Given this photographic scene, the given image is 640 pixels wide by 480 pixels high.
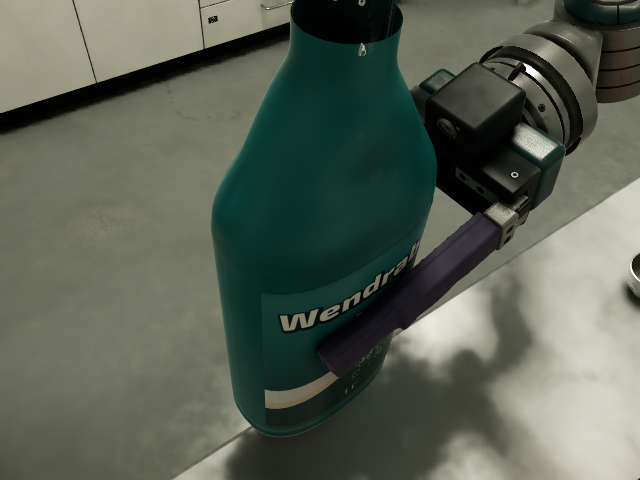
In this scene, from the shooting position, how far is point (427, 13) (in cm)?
250.6

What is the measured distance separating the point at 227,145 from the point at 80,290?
0.67m

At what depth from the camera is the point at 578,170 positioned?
1.88m

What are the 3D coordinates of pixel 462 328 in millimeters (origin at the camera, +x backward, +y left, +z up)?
(-445, -111, -69)

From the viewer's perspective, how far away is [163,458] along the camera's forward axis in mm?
1213

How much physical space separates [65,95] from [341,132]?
2.01 m

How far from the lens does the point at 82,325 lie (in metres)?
1.41

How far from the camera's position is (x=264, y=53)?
88.05 inches

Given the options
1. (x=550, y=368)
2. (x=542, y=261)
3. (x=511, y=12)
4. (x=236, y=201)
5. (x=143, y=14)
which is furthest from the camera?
(x=511, y=12)

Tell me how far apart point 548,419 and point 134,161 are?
1.63 metres

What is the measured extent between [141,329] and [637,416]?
1.21 m

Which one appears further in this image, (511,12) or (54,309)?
(511,12)

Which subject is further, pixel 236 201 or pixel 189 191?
pixel 189 191

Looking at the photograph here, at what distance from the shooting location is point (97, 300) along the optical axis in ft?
4.79

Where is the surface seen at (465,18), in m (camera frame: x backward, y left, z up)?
(-2.494, -0.633, 0.963)

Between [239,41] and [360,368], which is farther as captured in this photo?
[239,41]

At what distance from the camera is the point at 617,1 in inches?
11.38

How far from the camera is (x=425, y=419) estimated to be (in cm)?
39.6

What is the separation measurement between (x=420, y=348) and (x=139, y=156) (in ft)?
5.15

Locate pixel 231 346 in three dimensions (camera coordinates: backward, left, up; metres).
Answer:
(-0.270, 0.042, -0.050)

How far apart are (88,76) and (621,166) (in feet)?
5.83

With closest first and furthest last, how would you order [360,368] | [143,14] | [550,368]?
1. [360,368]
2. [550,368]
3. [143,14]

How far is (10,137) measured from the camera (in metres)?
1.85
